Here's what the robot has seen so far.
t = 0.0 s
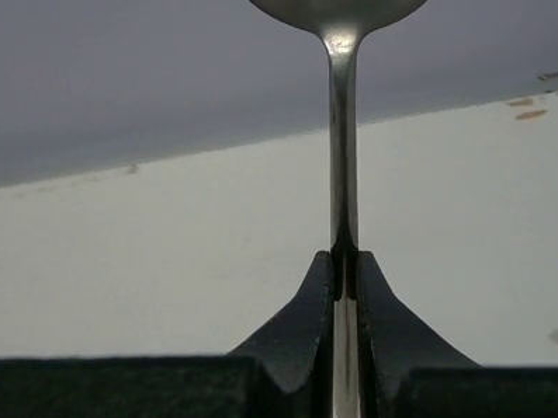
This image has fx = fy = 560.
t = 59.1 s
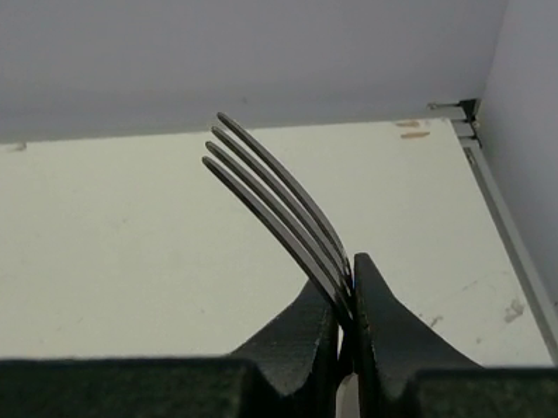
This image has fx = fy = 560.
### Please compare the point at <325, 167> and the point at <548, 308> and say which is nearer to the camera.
the point at <548, 308>

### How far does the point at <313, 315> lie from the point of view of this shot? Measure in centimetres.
10.0 centimeters

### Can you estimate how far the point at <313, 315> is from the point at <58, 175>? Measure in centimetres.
50.0 centimeters

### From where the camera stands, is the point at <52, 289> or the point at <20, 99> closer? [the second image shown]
the point at <52, 289>

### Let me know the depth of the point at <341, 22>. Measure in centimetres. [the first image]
12.0 centimeters

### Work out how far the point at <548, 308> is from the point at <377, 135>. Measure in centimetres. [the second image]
24.0 centimeters

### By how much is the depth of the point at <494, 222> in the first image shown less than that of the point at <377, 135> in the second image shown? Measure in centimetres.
12.2 centimeters

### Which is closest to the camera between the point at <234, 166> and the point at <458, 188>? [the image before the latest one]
the point at <458, 188>

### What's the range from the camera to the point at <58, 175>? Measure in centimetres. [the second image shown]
55.0 centimeters

